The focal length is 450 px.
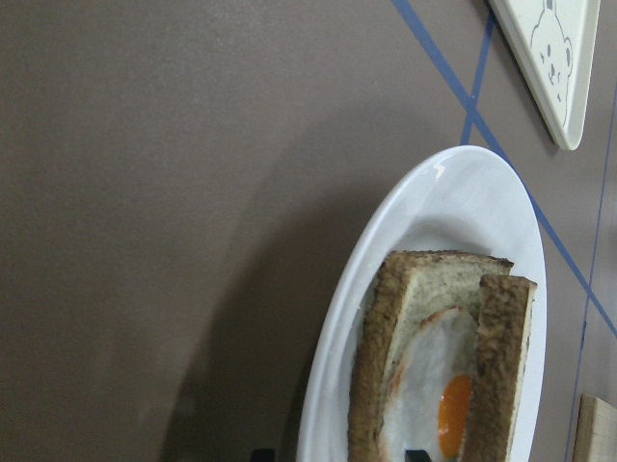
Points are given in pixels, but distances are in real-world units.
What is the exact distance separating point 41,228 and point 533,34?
1.211ft

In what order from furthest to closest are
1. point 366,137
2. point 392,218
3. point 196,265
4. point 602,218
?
point 602,218 → point 366,137 → point 392,218 → point 196,265

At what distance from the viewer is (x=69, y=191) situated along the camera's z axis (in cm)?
10.9

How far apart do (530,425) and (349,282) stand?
0.219 m

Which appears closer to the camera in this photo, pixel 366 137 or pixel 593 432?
pixel 366 137

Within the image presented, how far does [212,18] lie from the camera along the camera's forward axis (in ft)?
0.447

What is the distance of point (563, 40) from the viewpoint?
408mm

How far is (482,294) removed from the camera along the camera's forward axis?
0.173m

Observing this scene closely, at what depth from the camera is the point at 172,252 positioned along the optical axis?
0.428 ft

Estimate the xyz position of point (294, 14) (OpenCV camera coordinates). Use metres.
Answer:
(-0.005, -0.079, 0.161)

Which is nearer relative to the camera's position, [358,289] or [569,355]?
[358,289]

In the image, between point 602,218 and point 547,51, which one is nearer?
point 547,51

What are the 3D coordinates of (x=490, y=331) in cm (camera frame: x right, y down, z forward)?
(6.9, 3.7, 17.0)

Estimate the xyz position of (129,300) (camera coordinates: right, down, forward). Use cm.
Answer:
(-4.9, 1.8, 12.1)

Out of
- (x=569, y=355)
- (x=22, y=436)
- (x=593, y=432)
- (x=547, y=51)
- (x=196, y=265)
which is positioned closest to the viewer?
(x=22, y=436)

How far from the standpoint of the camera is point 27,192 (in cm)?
10.2

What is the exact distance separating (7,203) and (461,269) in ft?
0.596

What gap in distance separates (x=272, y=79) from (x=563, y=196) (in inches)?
15.32

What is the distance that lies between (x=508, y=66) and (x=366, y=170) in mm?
188

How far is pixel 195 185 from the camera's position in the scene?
5.31 inches

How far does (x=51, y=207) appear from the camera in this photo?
0.349 ft

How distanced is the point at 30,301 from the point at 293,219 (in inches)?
3.46

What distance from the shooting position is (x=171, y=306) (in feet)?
0.429
